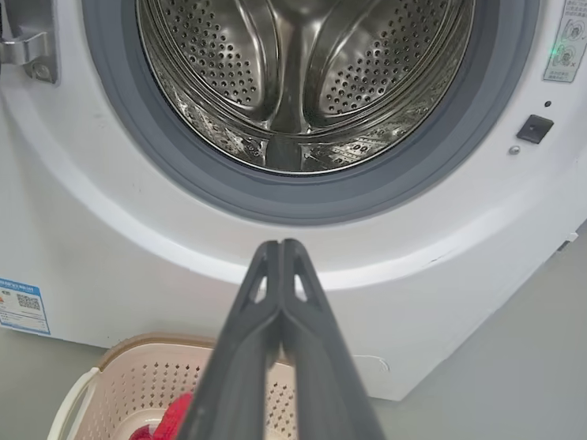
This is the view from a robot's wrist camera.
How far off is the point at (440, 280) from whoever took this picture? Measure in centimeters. 43cm.
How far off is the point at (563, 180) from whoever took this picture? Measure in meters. 0.34m.
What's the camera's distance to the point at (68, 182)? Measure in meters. 0.37m.
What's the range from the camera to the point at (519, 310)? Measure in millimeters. 918mm.
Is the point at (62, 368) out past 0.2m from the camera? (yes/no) Yes.
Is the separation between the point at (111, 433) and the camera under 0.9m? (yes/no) Yes.
